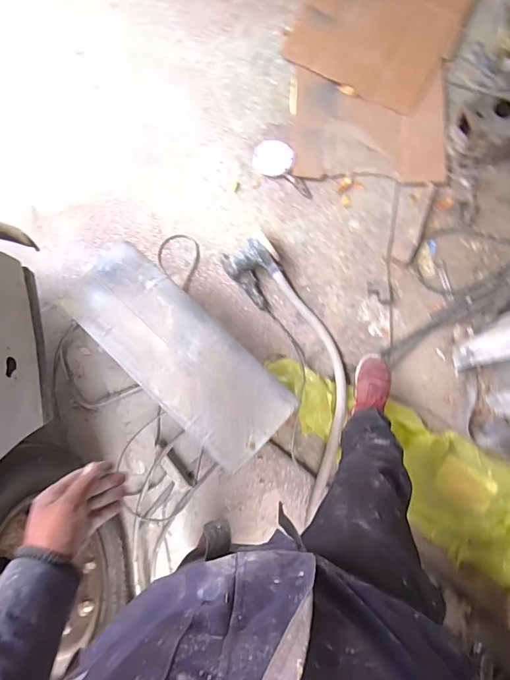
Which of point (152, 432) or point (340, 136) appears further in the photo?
point (340, 136)

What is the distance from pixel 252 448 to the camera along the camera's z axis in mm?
1014

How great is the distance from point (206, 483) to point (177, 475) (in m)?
0.104

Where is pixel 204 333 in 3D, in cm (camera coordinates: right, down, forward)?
(-12.9, -1.8, 106.8)

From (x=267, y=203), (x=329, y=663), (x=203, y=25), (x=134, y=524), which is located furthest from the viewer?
(x=203, y=25)

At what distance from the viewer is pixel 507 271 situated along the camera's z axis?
4.962ft

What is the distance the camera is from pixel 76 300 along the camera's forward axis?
109.3 cm

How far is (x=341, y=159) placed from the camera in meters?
1.576

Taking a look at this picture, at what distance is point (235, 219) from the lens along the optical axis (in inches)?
59.52

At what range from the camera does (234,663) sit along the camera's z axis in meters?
0.245

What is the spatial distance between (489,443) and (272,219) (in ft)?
3.414

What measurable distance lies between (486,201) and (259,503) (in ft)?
4.521

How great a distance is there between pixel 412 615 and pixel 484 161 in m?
1.624

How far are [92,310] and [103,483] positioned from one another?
628mm

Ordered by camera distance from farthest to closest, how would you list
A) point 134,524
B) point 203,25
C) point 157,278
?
1. point 203,25
2. point 134,524
3. point 157,278

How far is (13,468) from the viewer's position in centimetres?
98.4

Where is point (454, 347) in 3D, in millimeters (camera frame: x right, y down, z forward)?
(664, 25, 1388)

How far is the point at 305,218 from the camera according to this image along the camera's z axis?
1.501 metres

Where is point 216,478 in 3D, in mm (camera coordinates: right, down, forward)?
(-127, 456, 1382)

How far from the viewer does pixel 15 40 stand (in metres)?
1.690

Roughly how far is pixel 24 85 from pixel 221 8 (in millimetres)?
859

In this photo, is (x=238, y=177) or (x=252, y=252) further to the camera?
(x=238, y=177)

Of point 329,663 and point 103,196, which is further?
point 103,196
